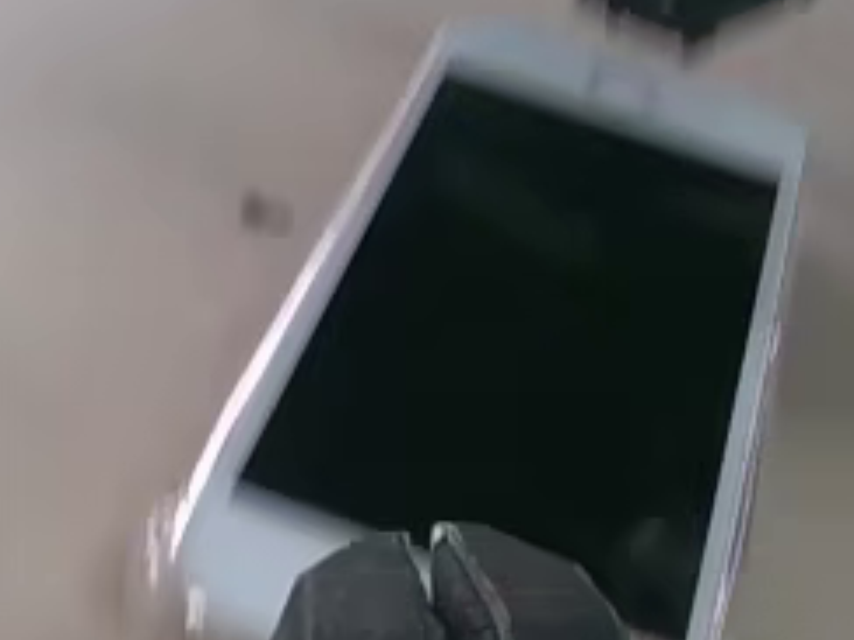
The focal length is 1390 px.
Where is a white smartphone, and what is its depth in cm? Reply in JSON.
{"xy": [617, 204], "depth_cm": 18.8}
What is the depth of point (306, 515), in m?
0.147
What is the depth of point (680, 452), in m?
0.158
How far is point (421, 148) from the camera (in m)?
0.192
